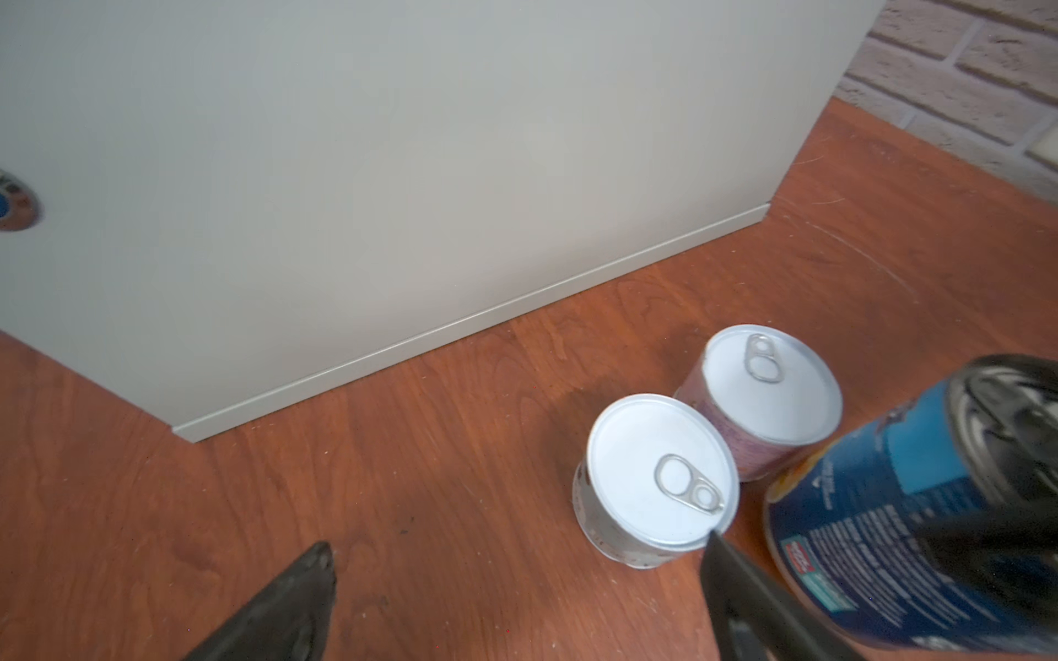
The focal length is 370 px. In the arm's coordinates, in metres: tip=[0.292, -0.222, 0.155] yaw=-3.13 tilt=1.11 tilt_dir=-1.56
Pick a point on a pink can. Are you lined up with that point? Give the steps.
Pink can: pixel (762, 384)
Spot straight below the gripper: (518, 607)
Gap right in the image ≈ 0.144 m
Gap up in the image ≈ 0.095 m
Image right, in the arm's axes = (cos(yaw), sin(yaw)) = (cos(-3.13), sin(-3.13)) = (-1.000, -0.012)
Image up, in the arm's axes = (-sin(yaw), cos(yaw)) = (0.012, -1.000)
Move = gap right * image right + gap up * image up = 0.144 * (-1.000, -0.012) + 0.095 * (0.012, -1.000) = (-0.143, -0.097) m
Goal = tip + move = (0.292, -0.222) + (-0.143, -0.097) = (0.149, -0.319) m
Distance to move = sqrt((-0.143)^2 + (-0.097)^2) = 0.173 m
Lined up (within 0.02 m)? 0.173 >= 0.02, so no
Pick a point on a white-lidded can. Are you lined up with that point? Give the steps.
White-lidded can: pixel (656, 480)
Spot straight below the gripper: (518, 607)
Gap right in the image ≈ 0.071 m
Gap up in the image ≈ 0.045 m
Image right, in the arm's axes = (cos(yaw), sin(yaw)) = (cos(-3.13), sin(-3.13)) = (-1.000, -0.012)
Image up, in the arm's axes = (-sin(yaw), cos(yaw)) = (0.012, -1.000)
Move = gap right * image right + gap up * image up = 0.071 * (-1.000, -0.012) + 0.045 * (0.012, -1.000) = (-0.070, -0.046) m
Goal = tip + move = (0.292, -0.222) + (-0.070, -0.046) = (0.222, -0.268) m
Distance to move = sqrt((-0.070)^2 + (-0.046)^2) = 0.084 m
Lined up (within 0.02 m)? 0.084 >= 0.02, so no
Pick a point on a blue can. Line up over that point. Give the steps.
Blue can: pixel (945, 460)
Spot straight below the gripper: (518, 607)
Gap right in the image ≈ 0.140 m
Gap up in the image ≈ 0.027 m
Image right, in the arm's axes = (cos(yaw), sin(yaw)) = (cos(-3.13), sin(-3.13)) = (-1.000, -0.012)
Image up, in the arm's axes = (-sin(yaw), cos(yaw)) = (0.012, -1.000)
Move = gap right * image right + gap up * image up = 0.140 * (-1.000, -0.012) + 0.027 * (0.012, -1.000) = (-0.140, -0.029) m
Goal = tip + move = (0.292, -0.222) + (-0.140, -0.029) = (0.152, -0.251) m
Distance to move = sqrt((-0.140)^2 + (-0.029)^2) = 0.143 m
Already lined up (within 0.02 m)? 0.143 >= 0.02, so no
